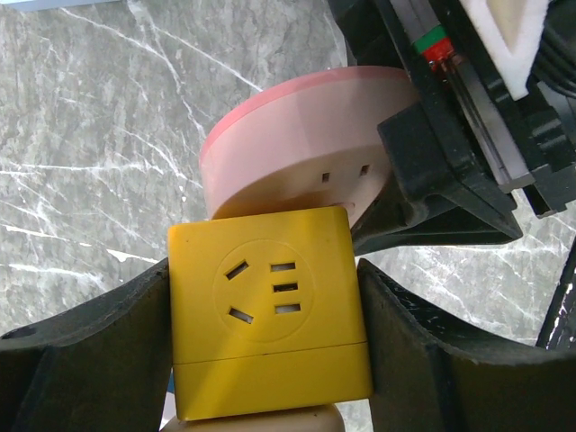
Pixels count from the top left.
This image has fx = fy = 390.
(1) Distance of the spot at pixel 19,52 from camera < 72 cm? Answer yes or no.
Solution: yes
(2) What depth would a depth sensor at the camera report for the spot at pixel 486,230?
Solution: That's 15.8 cm.
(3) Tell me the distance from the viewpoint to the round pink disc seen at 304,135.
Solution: Approximately 11.2 cm.
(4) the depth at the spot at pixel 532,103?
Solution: About 8.8 cm.
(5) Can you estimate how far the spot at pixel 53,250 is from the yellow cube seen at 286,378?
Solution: roughly 37.7 cm
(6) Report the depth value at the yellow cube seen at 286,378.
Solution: Its depth is about 11.0 cm.
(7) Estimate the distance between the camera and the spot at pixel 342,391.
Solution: I'd say 10.9 cm.
